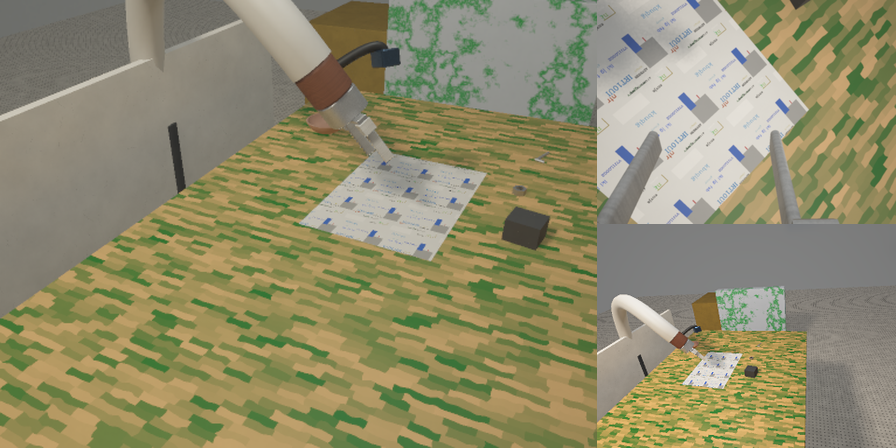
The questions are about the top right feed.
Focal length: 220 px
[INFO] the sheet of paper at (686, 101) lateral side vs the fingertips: Left
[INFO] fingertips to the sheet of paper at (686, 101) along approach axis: 0.099 m
